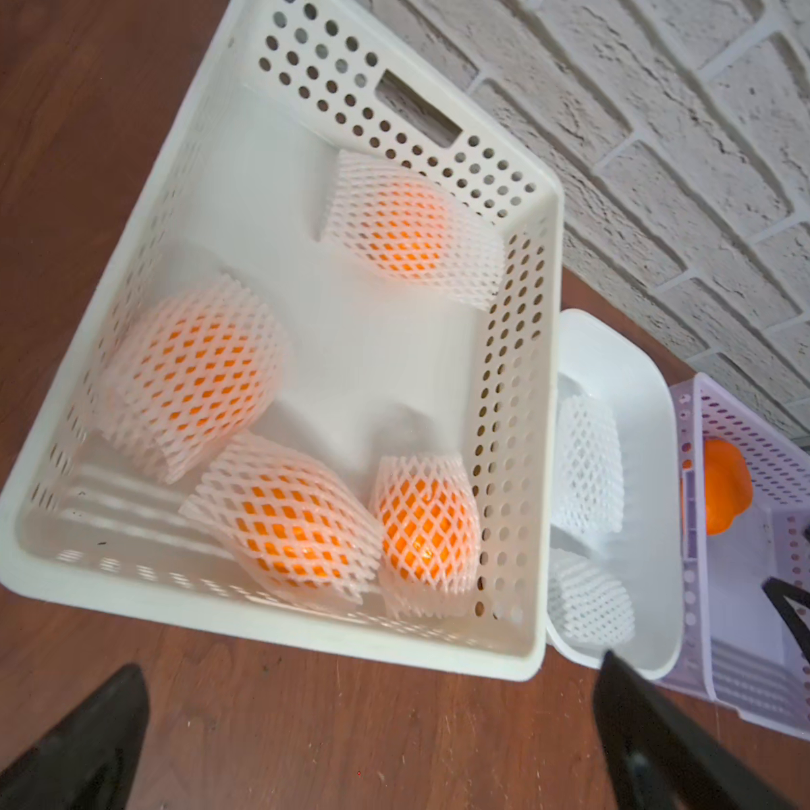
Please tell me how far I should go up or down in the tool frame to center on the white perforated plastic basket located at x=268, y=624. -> 6.3cm down
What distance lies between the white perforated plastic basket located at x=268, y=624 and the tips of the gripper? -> about 10.0cm
